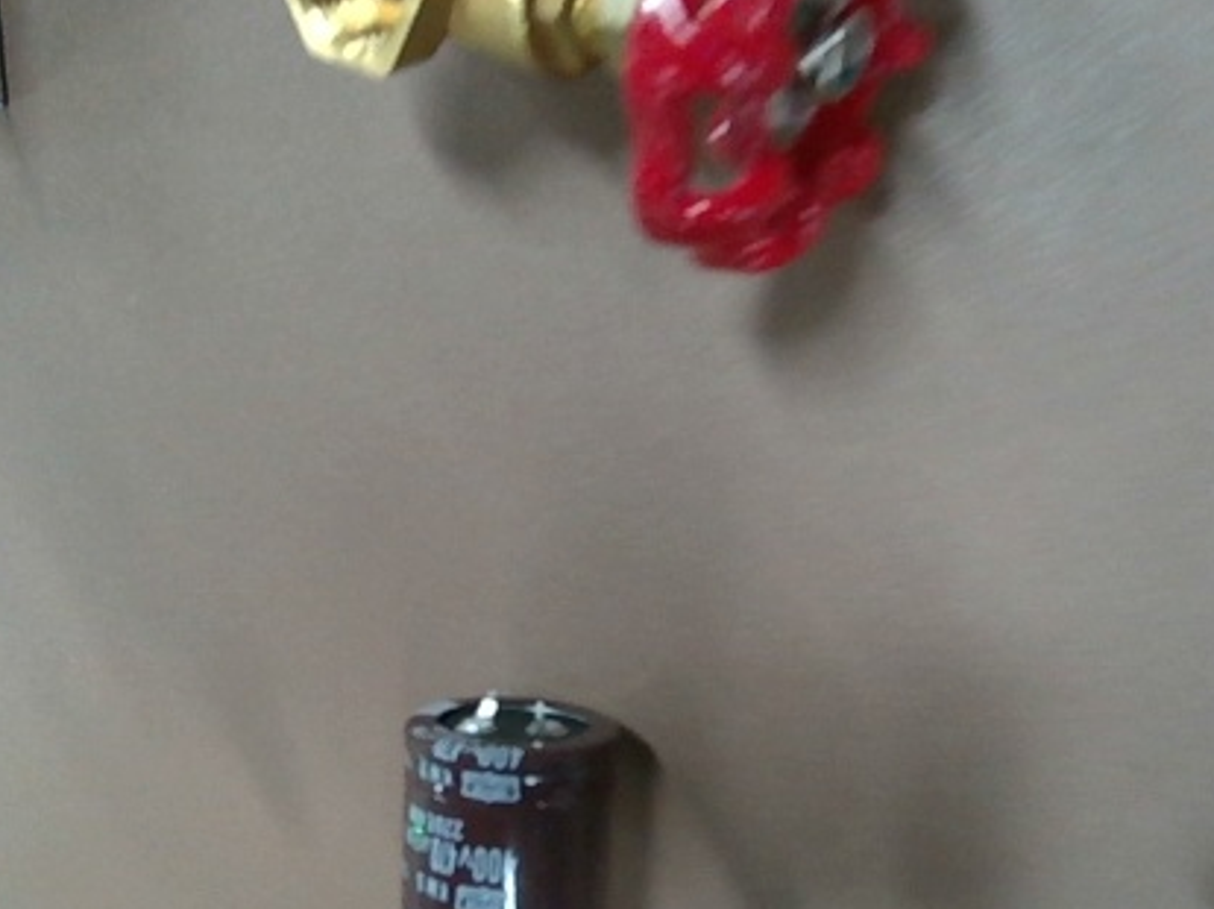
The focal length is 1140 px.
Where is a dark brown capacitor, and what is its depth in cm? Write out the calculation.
Location: (505, 878)
Edges: (402, 876), (607, 886)
Size in pixels = √((607 - 402)² + (886 - 876)²) = 205 px
Physical size ≈ 2.9 cm
Depth = focal length · physical size / size in pixels = 1140 · 2.9 / 205 = 16.1 cm
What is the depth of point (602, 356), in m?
0.165
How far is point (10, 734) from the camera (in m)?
0.226
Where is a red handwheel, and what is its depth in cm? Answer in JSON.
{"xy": [752, 63], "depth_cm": 10.9}
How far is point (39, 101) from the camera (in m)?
0.201
